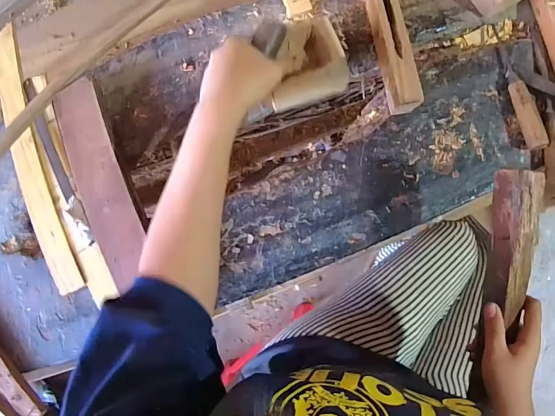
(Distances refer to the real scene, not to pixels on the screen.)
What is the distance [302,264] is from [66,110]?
0.391 meters

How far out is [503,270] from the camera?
0.372m

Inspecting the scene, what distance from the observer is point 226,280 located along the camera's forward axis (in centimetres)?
50.7

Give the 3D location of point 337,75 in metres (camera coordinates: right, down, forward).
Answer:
(0.069, -0.159, 0.460)

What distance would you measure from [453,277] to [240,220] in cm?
35.5

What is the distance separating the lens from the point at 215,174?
15.10 inches

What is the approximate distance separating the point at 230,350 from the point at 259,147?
2.247ft

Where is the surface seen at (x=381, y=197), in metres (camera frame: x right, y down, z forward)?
(0.132, -0.013, 0.503)

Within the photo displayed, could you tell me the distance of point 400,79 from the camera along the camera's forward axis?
18.38 inches

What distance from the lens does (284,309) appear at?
115.9 cm

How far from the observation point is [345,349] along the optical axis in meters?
0.482

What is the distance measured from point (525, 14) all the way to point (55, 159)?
0.781 m

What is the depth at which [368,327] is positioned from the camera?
20.76 inches

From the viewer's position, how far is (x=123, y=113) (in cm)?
53.3

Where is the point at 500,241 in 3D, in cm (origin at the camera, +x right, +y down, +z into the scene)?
(23.1, 3.8, 37.6)

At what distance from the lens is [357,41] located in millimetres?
524

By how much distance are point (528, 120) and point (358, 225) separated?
0.924ft
